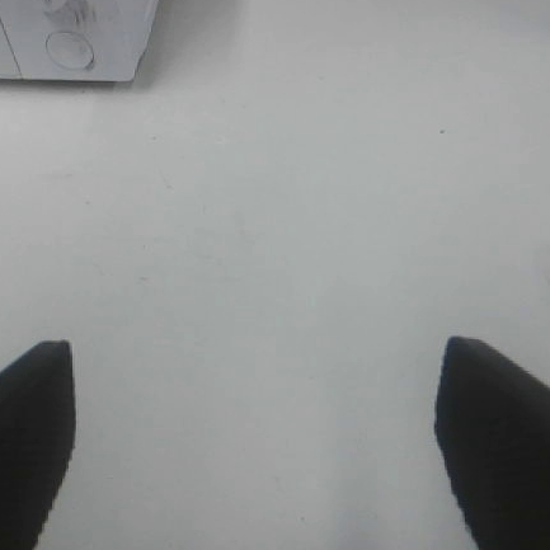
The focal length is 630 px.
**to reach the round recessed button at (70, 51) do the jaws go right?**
no

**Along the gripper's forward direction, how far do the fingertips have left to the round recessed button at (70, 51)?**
41.3 cm

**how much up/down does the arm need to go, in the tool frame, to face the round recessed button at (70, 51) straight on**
up by 1.8 cm

